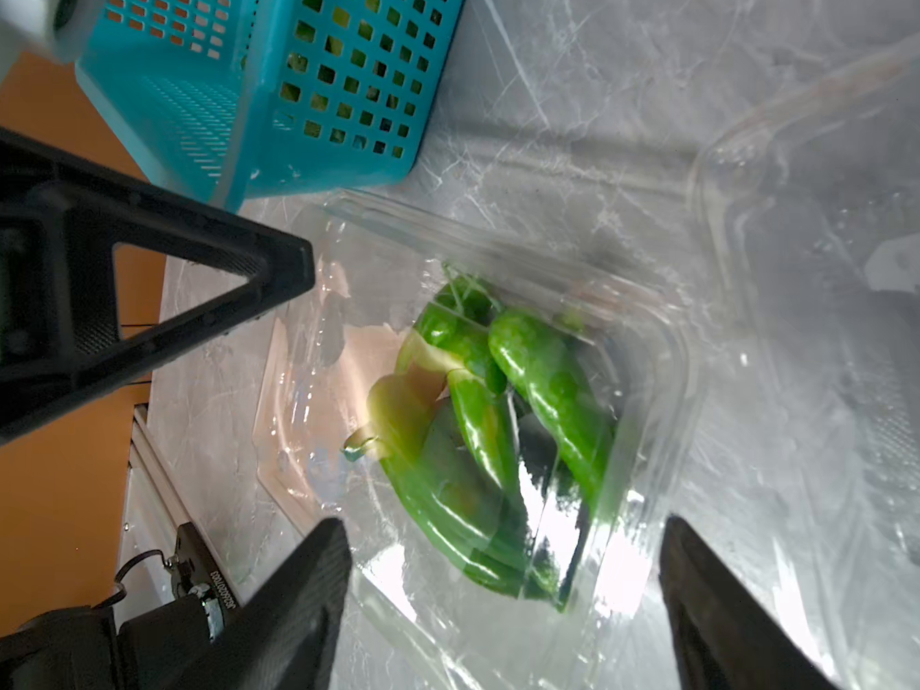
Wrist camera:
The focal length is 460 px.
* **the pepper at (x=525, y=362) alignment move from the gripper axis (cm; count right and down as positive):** [0.9, 2.2]
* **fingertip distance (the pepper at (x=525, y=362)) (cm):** 9.2
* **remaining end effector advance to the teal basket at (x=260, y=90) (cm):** 11.4
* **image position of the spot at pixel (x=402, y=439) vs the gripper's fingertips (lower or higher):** higher
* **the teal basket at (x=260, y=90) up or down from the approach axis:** up
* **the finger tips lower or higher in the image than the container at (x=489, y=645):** higher
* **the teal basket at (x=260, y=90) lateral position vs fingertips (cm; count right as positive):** -8.8
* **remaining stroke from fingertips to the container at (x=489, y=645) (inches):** 2.4
